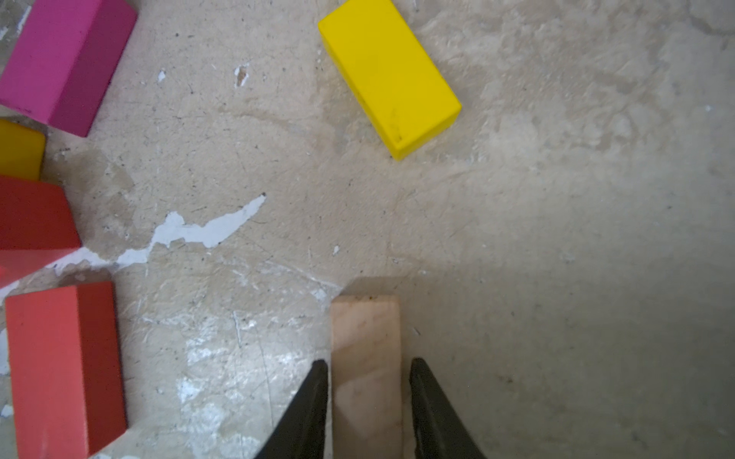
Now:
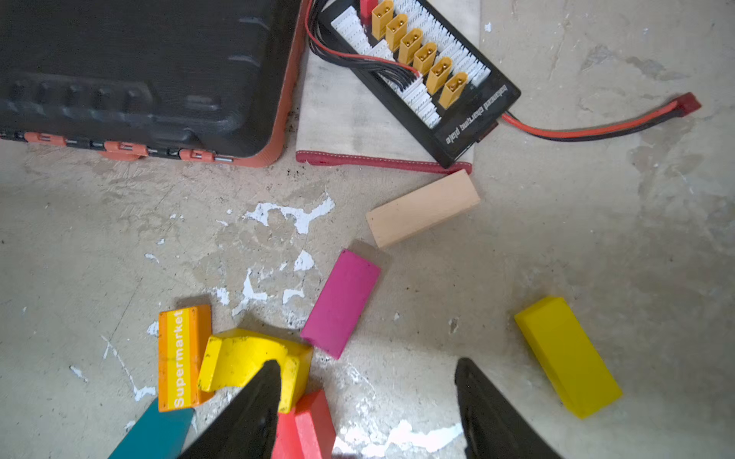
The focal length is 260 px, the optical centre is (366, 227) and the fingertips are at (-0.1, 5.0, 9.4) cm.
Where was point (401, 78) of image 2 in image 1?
out of view
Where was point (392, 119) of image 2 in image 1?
out of view
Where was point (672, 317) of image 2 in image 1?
[556, 15]
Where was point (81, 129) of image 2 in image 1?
out of view
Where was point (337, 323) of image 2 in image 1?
[42, 70]
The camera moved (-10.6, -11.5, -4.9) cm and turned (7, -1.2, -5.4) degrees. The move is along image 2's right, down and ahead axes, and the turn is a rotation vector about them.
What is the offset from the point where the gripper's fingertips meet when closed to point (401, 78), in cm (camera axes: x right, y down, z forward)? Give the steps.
Match in image 1: out of view, so can't triangulate
Depth by eye ≈ 17.3 cm
Right of the camera ≈ 2.3 cm
Down from the camera ≈ -9.4 cm
From the fingertips = (right, down, depth) - fingertips = (2.3, -9.4, 17.3) - (-0.1, 5.0, 9.4) = (2.4, -14.4, 7.9) cm
Between the fingers? no
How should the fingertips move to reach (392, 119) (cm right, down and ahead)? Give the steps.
Match in image 1: out of view, so can't triangulate
Depth by eye ≈ 19.5 cm
Right of the camera ≈ 2.0 cm
Down from the camera ≈ -7.6 cm
From the fingertips = (right, down, depth) - fingertips = (2.0, -7.6, 19.5) - (-0.1, 5.0, 9.4) = (2.1, -12.6, 10.1) cm
Between the fingers? no
